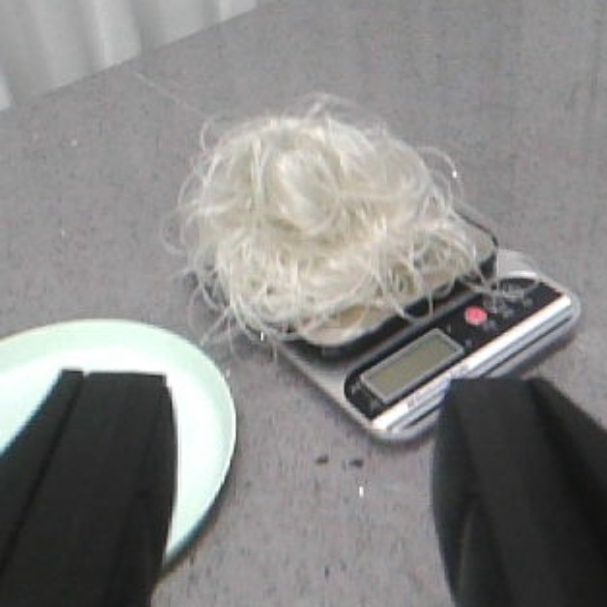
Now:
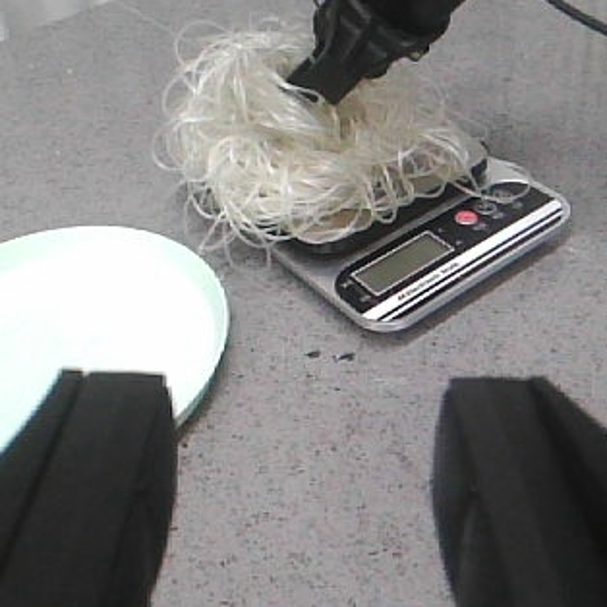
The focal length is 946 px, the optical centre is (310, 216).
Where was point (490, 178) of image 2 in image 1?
[499, 272]
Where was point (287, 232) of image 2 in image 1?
[294, 330]
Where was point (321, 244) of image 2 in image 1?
[330, 345]
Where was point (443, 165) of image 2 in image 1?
[451, 260]
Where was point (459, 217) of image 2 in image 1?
[468, 315]
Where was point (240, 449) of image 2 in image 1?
[248, 568]
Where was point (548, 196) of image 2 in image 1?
[557, 291]
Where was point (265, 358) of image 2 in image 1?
[273, 464]
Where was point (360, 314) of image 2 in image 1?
[369, 421]
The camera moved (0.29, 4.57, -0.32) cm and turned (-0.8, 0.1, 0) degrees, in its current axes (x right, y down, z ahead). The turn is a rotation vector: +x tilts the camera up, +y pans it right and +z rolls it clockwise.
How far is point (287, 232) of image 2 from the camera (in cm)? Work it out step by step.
Match in image 1: (294, 330)
Lens distortion: small
Without the rotation = (294, 330) rotated by (0.8, -0.1, 0) degrees = (292, 317)
Shift in y = 317 − 232 = 85 px
Pixels from centre = 317 − 216 = 101 px
Depth = (focal length × move down − pixels from centre × move ahead) ÷ shift = (946 × 4.57 − 101 × (-0.32)) ÷ 85 = (4323.22 − (-32.32)) ÷ 85 = 4355.54 ÷ 85 = 51.2 cm
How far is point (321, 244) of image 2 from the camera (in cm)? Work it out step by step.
Match in image 1: (330, 345)
Lens distortion: small
Without the rotation = (330, 345) rotated by (0.8, -0.1, 0) degrees = (328, 332)
Shift in y = 332 − 244 = 88 px
Pixels from centre = 332 − 216 = 116 px
Depth = (focal length × move down − pixels from centre × move ahead) ÷ shift = (946 × 4.57 − 116 × (-0.32)) ÷ 88 = (4323.22 − (-37.12)) ÷ 88 = 4360.34 ÷ 88 = 49.5 cm
